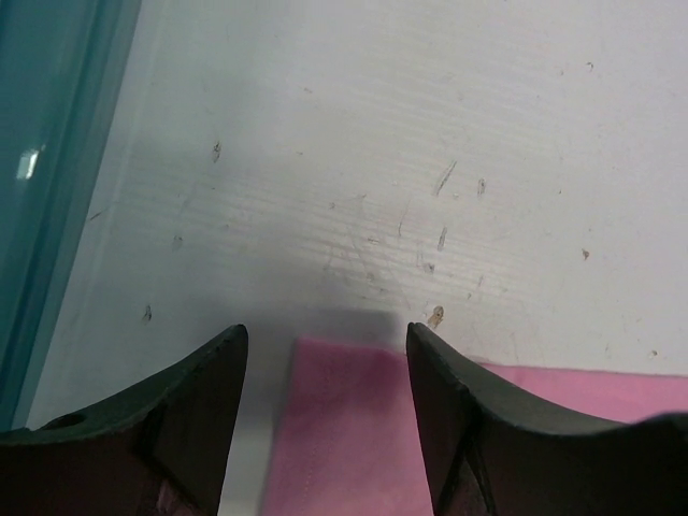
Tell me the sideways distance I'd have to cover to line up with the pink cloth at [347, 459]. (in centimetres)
Right by 0.7 cm
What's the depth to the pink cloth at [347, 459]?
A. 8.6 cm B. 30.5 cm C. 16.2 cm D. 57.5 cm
C
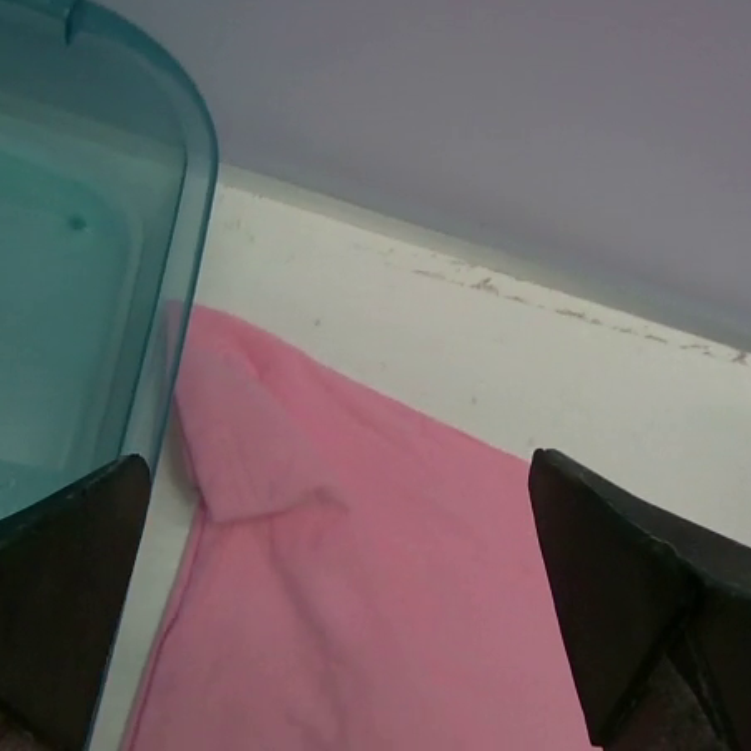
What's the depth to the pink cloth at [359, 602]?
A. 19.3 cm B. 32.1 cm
B
